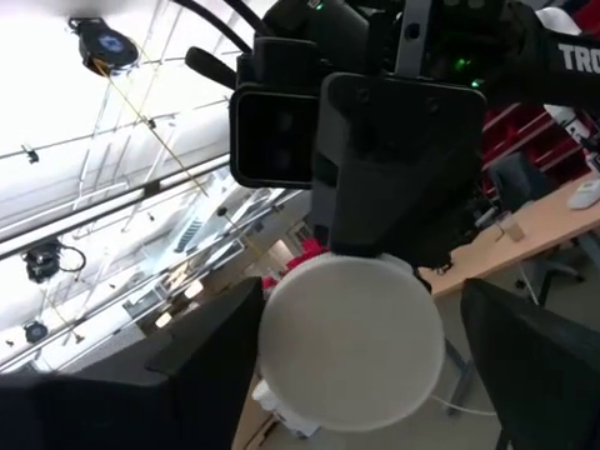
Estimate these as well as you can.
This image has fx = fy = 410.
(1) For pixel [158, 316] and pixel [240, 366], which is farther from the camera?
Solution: pixel [158, 316]
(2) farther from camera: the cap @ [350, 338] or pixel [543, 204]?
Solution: pixel [543, 204]
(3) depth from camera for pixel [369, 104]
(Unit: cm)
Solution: 12.7 centimetres
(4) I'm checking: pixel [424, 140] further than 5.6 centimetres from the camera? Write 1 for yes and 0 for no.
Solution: 1
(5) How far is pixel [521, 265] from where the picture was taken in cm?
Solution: 333.8 centimetres
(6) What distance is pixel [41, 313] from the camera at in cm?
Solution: 485.6 centimetres
